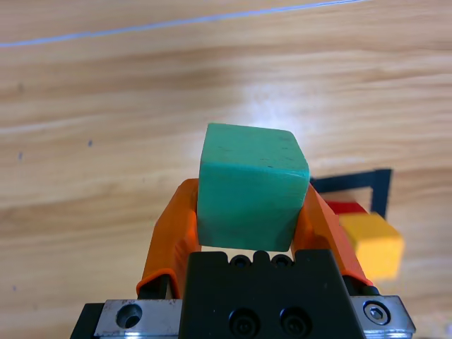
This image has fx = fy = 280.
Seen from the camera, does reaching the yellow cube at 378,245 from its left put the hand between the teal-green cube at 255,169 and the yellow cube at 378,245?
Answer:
yes
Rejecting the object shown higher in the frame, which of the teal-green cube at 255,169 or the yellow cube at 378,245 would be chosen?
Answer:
the yellow cube
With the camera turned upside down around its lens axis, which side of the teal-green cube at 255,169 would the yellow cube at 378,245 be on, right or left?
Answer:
left
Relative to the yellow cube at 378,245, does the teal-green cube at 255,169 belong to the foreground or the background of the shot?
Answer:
the foreground
